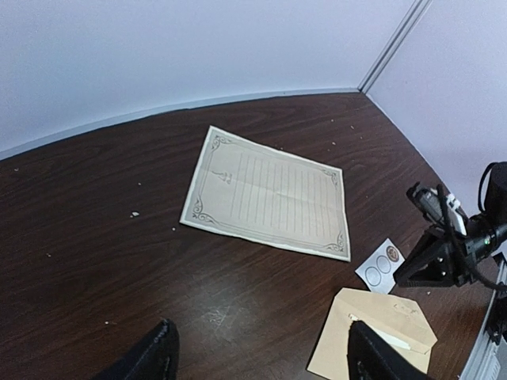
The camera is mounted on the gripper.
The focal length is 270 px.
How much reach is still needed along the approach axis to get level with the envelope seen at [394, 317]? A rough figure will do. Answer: 17 cm
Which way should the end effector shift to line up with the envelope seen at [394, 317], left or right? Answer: Right
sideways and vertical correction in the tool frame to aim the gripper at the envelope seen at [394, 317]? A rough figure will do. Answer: 20 cm right / 21 cm down
